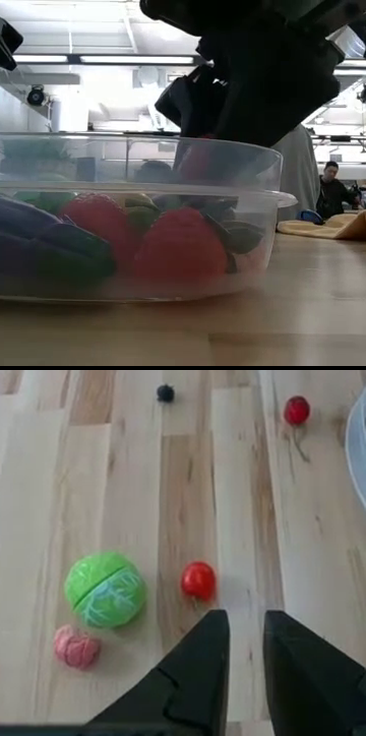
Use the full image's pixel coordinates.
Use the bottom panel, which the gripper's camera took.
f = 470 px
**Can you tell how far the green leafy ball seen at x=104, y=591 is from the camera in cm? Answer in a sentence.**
The depth of the green leafy ball seen at x=104, y=591 is 28.2cm.

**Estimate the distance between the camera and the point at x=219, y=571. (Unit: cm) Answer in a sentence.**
The image puts the point at x=219, y=571 at a depth of 31.9cm.

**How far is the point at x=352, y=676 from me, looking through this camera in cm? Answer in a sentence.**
Seen from the camera, the point at x=352, y=676 lies at a depth of 7.1cm.

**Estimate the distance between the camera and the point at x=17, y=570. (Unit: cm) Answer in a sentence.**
The range from the camera to the point at x=17, y=570 is 34.0cm.

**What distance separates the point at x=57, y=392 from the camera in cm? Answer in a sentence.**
The point at x=57, y=392 lies at roughly 41.9cm from the camera.

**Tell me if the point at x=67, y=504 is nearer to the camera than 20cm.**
No

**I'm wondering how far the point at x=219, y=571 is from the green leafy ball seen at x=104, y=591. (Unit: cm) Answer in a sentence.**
The distance of the green leafy ball seen at x=104, y=591 from the point at x=219, y=571 is about 8.1cm.

